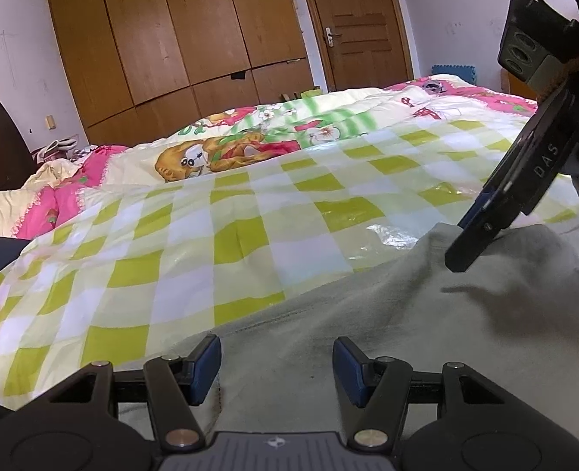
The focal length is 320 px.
Point x=493, y=454 is how far from the camera? Answer: 44 millimetres
Distance of point x=244, y=402 from the lens? Answer: 137 millimetres
How far back from the lens is point x=378, y=2? Answer: 2387 millimetres
Would you say point x=335, y=273 sits under 120 millimetres away from the camera? Answer yes or no. Answer: no
Along the viewing direction, how far away is point x=415, y=262? Answer: 202 millimetres
